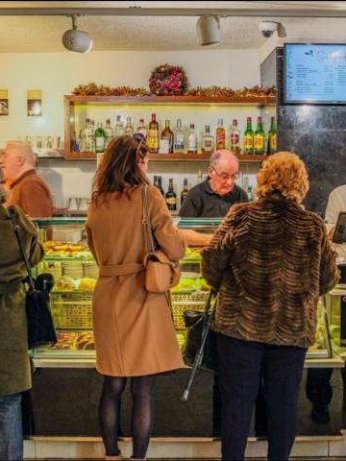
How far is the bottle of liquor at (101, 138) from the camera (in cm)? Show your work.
Edges: (100, 123), (100, 152)
Physical size ≈ 30.2 cm
Size in pixels = 152 − 123 = 29 px
Focal length ≈ 660 px
Distance = focal length × physical size / size in pixels = 660 × 30.2 / 29 = 687.3 cm
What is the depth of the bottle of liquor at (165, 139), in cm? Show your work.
Edges: (168, 120), (165, 154)
Physical size ≈ 34.1 cm
Size in pixels = √((168 − 165)² + (154 − 120)²) = 34 px
Distance = focal length × physical size / size in pixels = 660 × 34.1 / 34 = 661.9 cm
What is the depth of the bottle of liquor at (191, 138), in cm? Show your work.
Edges: (192, 123), (192, 153)
Physical size ≈ 30.5 cm
Size in pixels = 153 − 123 = 30 px
Distance = focal length × physical size / size in pixels = 660 × 30.5 / 30 = 671.0 cm
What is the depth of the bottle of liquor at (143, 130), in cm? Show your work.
Edges: (141, 117), (144, 140)
Physical size ≈ 23.6 cm
Size in pixels = √((144 − 141)² + (140 − 117)²) = 23 px
Distance = focal length × physical size / size in pixels = 660 × 23.6 / 23 = 677.2 cm
